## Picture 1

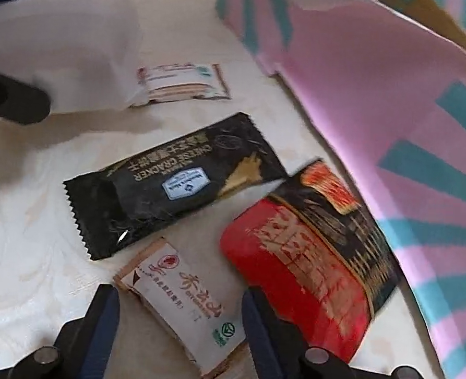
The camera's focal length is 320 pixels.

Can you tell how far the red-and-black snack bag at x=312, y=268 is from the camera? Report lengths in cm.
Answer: 11.7 cm
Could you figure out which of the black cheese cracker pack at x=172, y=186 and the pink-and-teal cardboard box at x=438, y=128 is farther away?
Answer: The black cheese cracker pack
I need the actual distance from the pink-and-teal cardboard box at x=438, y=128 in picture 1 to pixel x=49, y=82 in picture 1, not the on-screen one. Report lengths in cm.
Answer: 14.3 cm
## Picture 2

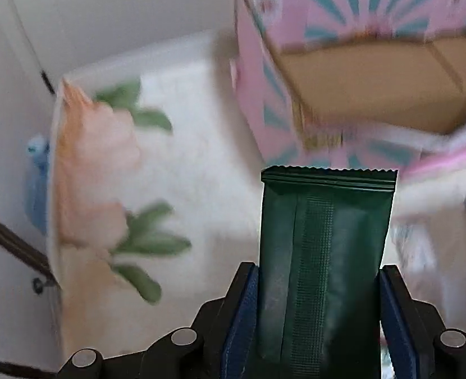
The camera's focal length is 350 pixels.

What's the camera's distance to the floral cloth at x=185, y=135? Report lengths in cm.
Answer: 29.2 cm
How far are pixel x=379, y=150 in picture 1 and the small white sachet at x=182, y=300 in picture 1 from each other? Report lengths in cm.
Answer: 10.6 cm
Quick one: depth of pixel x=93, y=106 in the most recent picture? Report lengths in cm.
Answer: 31.6 cm
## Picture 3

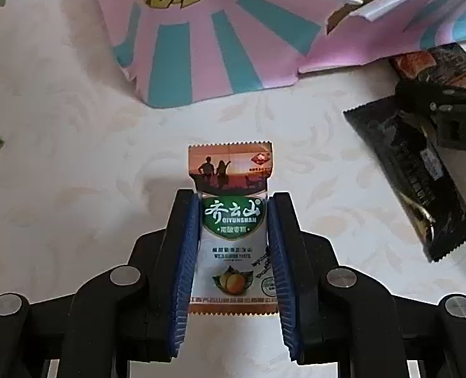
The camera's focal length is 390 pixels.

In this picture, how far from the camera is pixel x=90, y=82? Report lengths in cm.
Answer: 19.5 cm
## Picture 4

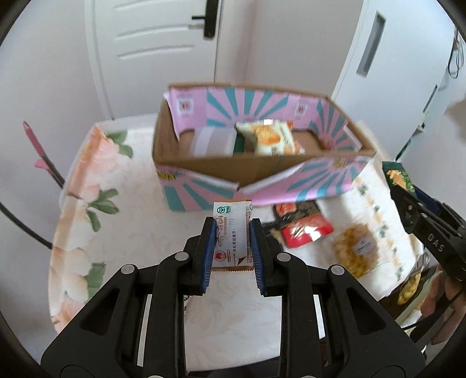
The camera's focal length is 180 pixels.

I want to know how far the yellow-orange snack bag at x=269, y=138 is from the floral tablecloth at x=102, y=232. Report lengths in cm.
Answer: 28.6 cm
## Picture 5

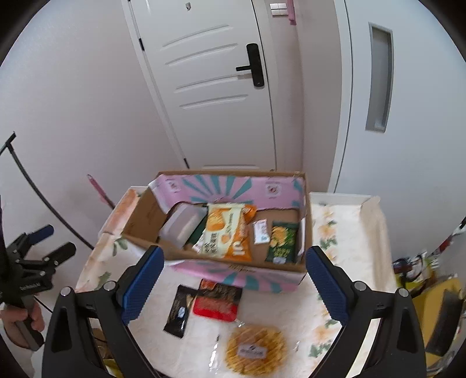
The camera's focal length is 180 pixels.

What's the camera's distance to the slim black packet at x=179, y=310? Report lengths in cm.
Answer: 25.2 cm
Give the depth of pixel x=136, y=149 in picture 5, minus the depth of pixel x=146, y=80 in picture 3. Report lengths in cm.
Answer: 83.2 cm
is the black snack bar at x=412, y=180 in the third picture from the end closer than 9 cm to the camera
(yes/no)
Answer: No
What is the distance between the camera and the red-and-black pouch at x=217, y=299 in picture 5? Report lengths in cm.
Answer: 25.2 cm
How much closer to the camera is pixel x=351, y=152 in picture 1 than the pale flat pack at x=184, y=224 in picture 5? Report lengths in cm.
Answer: 19.4 cm
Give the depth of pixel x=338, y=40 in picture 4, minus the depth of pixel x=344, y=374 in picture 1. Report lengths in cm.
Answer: 20.9 cm
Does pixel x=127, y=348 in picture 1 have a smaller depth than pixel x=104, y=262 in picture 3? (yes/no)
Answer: Yes
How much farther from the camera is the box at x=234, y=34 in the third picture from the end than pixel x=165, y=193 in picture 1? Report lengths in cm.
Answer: 3.2 cm
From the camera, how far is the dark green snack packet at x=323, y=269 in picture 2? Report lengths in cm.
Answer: 10.6 cm
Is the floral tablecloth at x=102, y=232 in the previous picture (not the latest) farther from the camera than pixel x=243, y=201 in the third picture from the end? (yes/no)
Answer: Yes
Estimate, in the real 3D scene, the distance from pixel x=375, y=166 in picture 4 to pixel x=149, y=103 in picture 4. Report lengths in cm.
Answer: 124.2 cm
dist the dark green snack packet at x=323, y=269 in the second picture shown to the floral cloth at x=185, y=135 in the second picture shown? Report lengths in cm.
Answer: 21.1 cm
